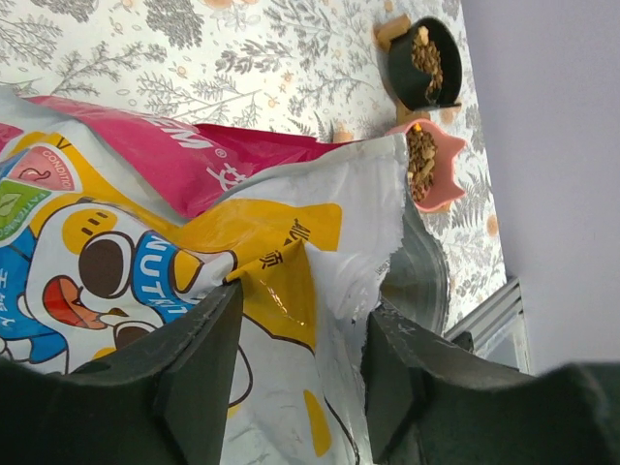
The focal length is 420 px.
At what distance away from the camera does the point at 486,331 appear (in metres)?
0.774

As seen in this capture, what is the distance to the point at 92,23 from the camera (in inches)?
13.97

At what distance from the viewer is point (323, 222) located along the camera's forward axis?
0.491 feet

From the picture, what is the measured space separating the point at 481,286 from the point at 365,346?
2.344ft

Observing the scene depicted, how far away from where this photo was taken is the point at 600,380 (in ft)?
0.110

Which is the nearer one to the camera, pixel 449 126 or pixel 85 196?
pixel 85 196

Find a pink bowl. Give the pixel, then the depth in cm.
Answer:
(443, 185), 61.2 cm

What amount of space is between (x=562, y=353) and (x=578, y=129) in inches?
17.43

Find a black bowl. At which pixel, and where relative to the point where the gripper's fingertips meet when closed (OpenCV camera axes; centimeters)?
(402, 81), offset (13.4, -23.0, 43.3)

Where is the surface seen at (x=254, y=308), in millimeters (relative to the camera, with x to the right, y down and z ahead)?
(-20, 27, 150)

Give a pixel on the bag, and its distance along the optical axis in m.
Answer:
[82, 243], 0.170 m

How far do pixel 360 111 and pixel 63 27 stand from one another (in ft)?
1.168

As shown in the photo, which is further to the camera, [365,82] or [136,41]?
[365,82]

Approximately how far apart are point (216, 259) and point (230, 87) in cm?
33.7

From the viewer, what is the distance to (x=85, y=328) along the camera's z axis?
16.6 centimetres

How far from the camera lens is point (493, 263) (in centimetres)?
79.7

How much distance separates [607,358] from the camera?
2.568ft

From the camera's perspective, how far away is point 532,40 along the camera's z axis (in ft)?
2.323

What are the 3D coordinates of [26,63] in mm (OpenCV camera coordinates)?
(-225, -134, 323)

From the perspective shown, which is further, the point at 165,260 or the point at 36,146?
the point at 36,146
